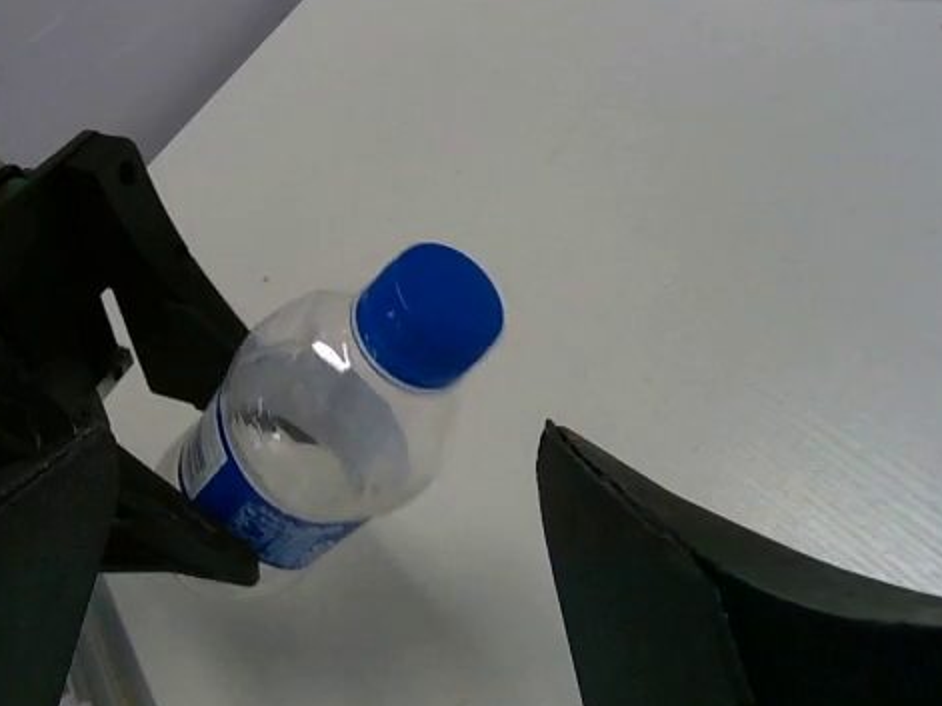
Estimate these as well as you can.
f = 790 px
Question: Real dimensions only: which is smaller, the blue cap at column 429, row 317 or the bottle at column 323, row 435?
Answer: the blue cap

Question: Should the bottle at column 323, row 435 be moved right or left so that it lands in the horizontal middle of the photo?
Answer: right

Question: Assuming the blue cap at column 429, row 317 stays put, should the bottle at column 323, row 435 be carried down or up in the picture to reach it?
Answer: up

